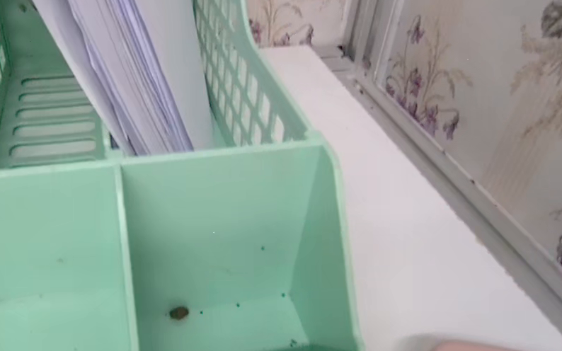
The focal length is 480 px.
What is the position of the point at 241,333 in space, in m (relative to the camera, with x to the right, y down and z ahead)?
(-0.020, 0.067, 0.215)

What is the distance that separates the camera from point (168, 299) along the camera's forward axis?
21.1 cm

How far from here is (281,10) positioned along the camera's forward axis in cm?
49.2

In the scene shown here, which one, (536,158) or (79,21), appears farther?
(536,158)

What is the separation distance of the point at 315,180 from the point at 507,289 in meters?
0.143

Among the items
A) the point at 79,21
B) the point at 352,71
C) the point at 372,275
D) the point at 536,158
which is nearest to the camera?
the point at 79,21

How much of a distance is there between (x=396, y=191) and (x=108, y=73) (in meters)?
0.214

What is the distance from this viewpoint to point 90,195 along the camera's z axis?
166 millimetres

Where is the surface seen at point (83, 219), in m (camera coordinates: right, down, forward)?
(-0.076, 0.016, 0.171)

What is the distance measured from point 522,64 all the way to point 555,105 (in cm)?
3.8

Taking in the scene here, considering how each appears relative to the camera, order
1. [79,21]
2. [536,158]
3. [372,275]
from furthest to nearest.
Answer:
[536,158]
[372,275]
[79,21]

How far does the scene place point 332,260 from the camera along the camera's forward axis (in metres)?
0.193

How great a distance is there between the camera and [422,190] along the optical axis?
338mm

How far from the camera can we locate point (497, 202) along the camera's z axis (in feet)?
1.382

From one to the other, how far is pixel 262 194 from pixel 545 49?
0.269 meters

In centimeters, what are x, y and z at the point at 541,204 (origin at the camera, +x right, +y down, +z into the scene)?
(18.1, 2.1, 38.9)

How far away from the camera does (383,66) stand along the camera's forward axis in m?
0.526

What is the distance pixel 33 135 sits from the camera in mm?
305

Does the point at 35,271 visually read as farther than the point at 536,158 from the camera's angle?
No

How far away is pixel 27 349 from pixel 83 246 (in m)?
0.044

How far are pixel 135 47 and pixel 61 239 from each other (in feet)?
0.251

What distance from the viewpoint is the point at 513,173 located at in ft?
1.335

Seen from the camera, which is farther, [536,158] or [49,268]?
[536,158]
